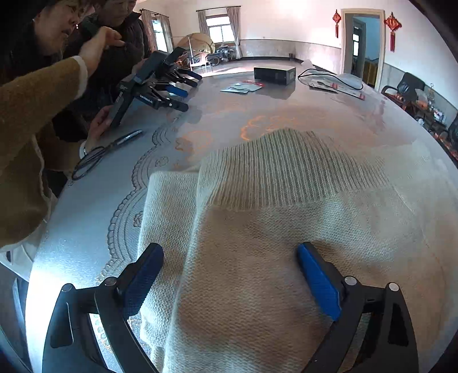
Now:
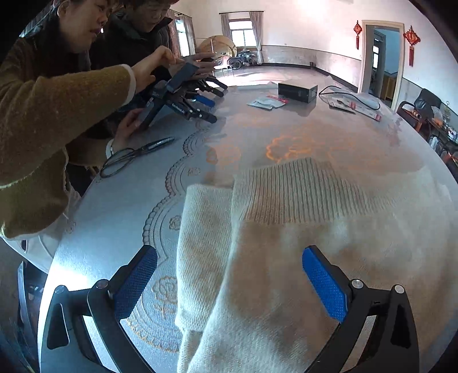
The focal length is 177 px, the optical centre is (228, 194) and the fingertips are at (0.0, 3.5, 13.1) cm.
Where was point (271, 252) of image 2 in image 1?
[243, 243]
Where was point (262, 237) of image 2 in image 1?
[232, 226]
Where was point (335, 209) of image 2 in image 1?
[325, 185]
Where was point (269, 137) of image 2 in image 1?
[244, 120]
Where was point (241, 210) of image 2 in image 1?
[206, 194]
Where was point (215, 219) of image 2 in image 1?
[179, 210]
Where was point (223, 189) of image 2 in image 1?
[188, 174]
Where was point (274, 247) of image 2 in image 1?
[247, 237]
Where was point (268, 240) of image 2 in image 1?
[239, 230]
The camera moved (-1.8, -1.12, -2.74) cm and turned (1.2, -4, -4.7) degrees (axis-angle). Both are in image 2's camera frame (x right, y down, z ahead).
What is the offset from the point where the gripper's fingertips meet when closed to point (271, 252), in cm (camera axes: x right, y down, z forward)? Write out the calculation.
Match in image 1: (243, 243)
Lens distortion: too large to triangulate
Depth by eye ≈ 14.2 cm
Right of the camera ≈ 3.7 cm
Down from the camera ≈ 4.9 cm
From the fingertips = (right, down, depth) - fingertips = (3.7, 4.9, 14.2) - (0.0, 3.5, 13.1) = (3.7, 1.4, 1.1) cm
Between the fingers? maybe
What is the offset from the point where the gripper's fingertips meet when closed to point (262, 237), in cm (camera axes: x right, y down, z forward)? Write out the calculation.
Match in image 1: (232, 226)
Lens distortion: too large to triangulate
Depth by eye ≈ 15.2 cm
Right of the camera = (x - centre x) × depth / focal length = (262 - 228) × 15.2 / 177 = 2.9 cm
Down from the camera = (y - centre y) × depth / focal length = (237 - 194) × 15.2 / 177 = 3.7 cm
From the fingertips = (right, down, depth) - fingertips = (2.9, 3.7, 15.2) - (0.0, 3.5, 13.1) = (2.9, 0.2, 2.1) cm
Between the fingers? no
